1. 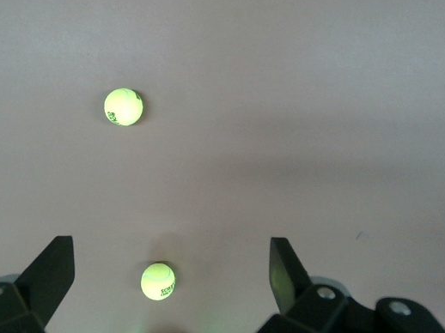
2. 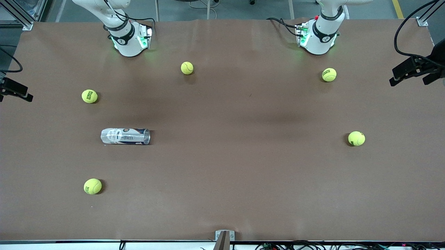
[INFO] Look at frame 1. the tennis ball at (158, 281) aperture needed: 70 mm.
